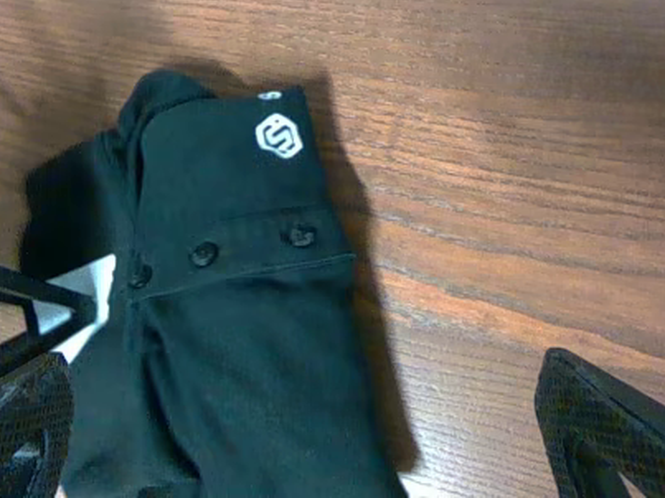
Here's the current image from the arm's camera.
Please say if the gathered black fabric at (226, 401) is on the left or right of the tool.
A: right
B: left
B
Please say if the small white logo at (278, 129) is on the left or right of the tool.
A: right
B: left
B
On the wrist camera, does the arm need to shift up or down to be pointed dead at the gathered black fabric at (226, 401)?
A: up
B: down
B
